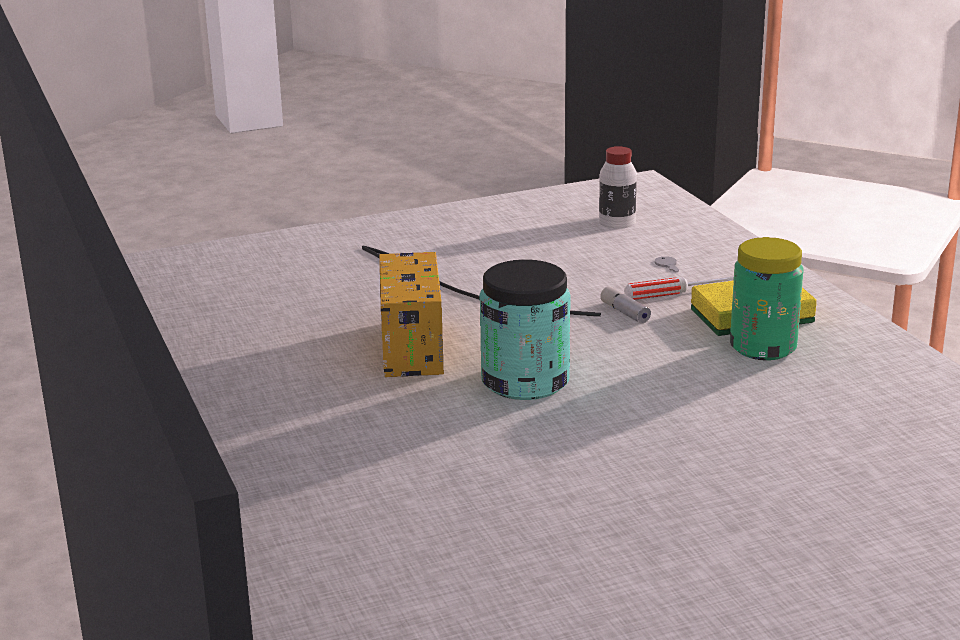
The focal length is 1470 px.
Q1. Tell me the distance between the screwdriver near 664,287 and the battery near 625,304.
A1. 0.07 metres.

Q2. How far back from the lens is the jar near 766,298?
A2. 1.41 metres.

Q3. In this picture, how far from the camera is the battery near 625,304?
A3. 1.54 metres.

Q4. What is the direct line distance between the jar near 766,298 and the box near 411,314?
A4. 0.34 metres.

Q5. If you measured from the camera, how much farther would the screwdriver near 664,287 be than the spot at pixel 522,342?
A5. 0.23 metres.

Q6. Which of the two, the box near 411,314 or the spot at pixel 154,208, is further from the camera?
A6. The spot at pixel 154,208.

